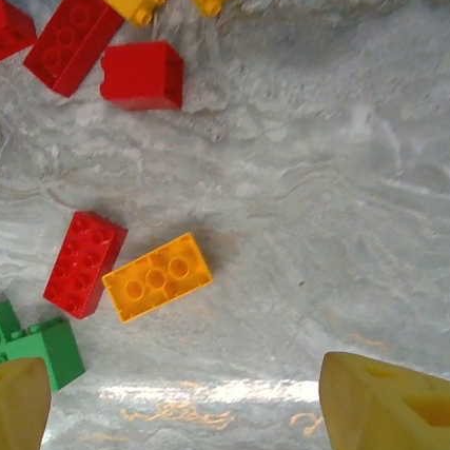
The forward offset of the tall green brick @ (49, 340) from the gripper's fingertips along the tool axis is 5 in.
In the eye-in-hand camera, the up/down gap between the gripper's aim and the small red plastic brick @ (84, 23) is 3 in up.
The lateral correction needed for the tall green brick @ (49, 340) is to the left.
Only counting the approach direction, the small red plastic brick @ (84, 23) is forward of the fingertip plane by 8 in.
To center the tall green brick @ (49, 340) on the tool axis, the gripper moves 3 in left and 4 in down.
